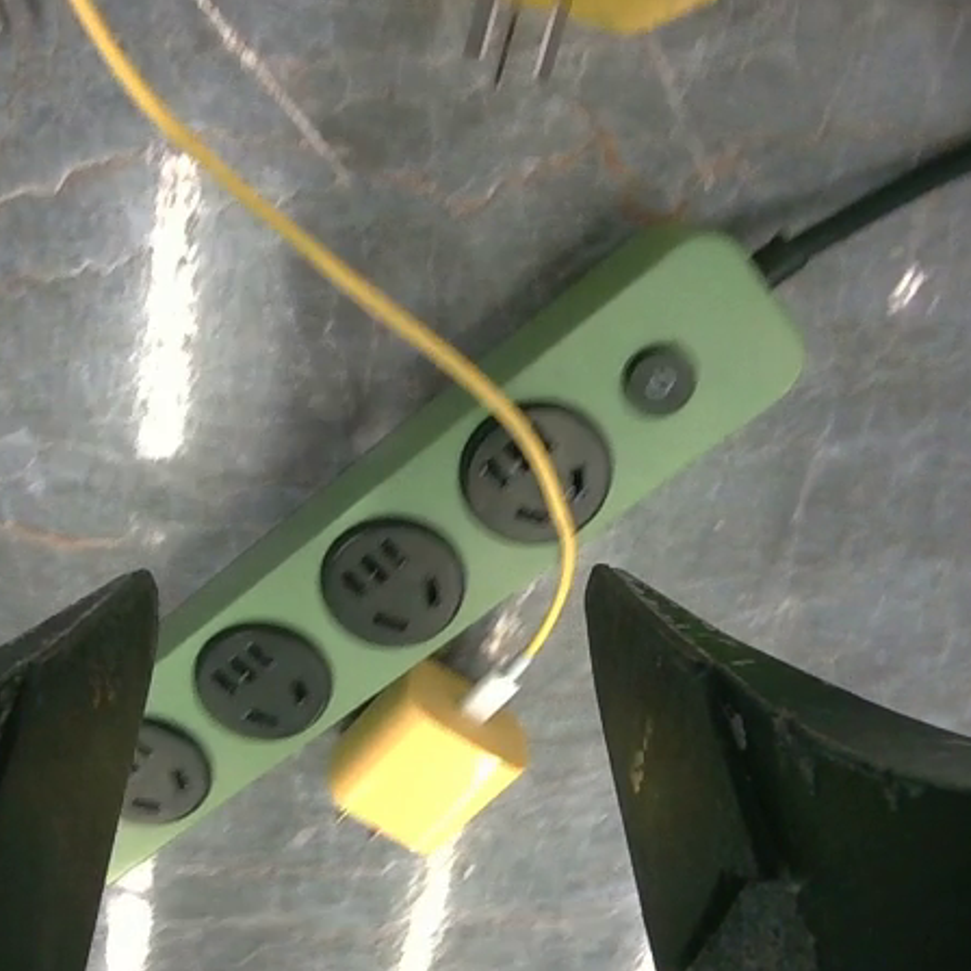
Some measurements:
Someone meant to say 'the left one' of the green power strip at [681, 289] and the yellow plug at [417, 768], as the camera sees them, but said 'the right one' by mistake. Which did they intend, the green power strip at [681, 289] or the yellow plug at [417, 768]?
the yellow plug

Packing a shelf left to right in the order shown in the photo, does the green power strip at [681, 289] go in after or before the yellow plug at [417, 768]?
after

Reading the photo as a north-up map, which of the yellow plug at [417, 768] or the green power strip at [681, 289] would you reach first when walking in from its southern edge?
the yellow plug

